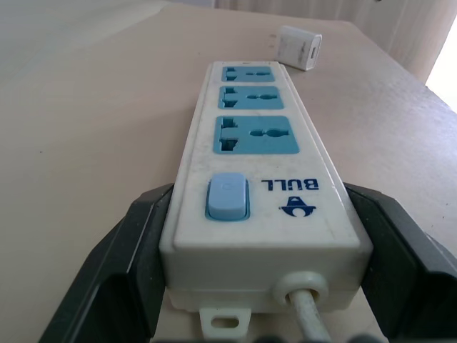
Sweeping your gaze from the left side of the picture, which of the blue switch or the white charger would you notice later? Return JSON.
Answer: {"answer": "the white charger"}
To put the white charger on the opposite side of the blue switch in the camera's view, should it be moved right or left? Return JSON.
Answer: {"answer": "left"}
If they were matching objects, which would take up fewer pixels in this wrist-camera shot, the blue switch or the white charger? Return JSON.
Answer: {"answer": "the white charger"}
